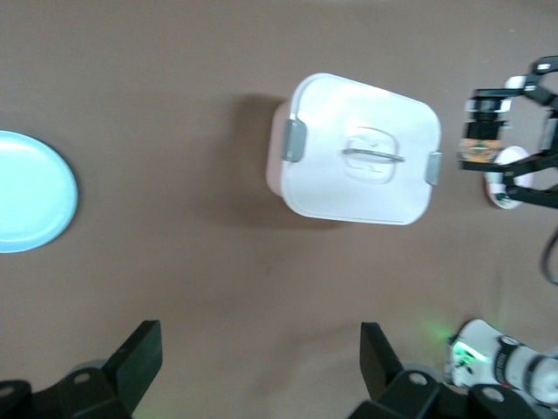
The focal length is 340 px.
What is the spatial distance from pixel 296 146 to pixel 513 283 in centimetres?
98.1

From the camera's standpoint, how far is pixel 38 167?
52.9cm

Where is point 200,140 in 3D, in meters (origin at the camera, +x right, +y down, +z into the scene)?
(-0.151, -0.134, 0.629)

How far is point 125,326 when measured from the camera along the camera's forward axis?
0.622 metres

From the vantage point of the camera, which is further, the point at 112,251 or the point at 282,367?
the point at 282,367

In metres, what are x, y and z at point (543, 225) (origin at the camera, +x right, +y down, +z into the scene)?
(0.876, 0.042, 1.120)

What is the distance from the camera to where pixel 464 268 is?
98.6cm

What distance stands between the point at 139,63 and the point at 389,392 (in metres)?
0.624

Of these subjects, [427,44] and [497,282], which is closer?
[427,44]

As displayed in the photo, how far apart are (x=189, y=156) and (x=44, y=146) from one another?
225mm

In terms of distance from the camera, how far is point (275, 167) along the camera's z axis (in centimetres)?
61.7

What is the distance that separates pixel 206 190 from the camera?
2.119 feet

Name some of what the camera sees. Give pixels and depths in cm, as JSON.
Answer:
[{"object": "box", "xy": [357, 148], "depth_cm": 59.1}]

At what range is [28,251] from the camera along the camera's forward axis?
1.783 feet

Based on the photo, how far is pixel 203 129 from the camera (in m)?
0.627

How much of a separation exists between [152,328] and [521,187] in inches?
14.53

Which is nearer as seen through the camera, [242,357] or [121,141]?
[121,141]

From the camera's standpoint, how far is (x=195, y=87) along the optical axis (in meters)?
0.611
